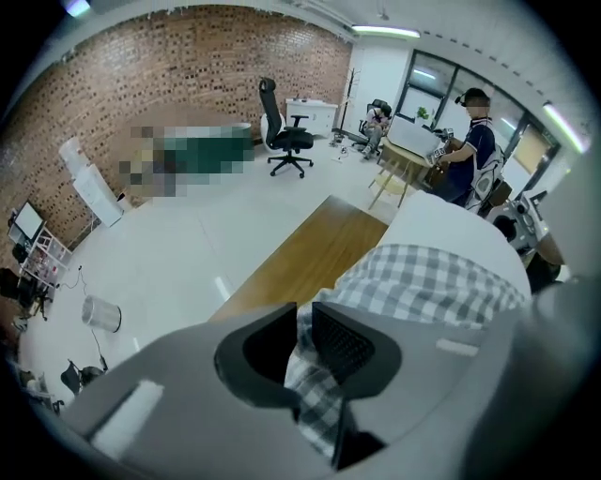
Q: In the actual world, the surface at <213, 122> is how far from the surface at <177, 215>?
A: 1.59m
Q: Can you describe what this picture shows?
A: It is a wide fisheye view of a bright office-like room with a brick wall, a pale shiny floor, chairs, a wooden surface, checked cloth near the gripper, and a person in a cap wearing a backpack, with part of the scene pixelated.
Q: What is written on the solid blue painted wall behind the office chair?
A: The wall behind the office chair isn't solid blue paint; it is brick in brownish tones, and I can't see any writing on it.
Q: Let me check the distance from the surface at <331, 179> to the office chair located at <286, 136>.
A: 0.82m
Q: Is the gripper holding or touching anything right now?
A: It seems to have grey and white checked cloth between its jaws.
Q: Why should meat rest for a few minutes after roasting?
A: Resting helps the meat hold on to its juices, so less runs out when you slice it.
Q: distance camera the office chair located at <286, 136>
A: 1.51m
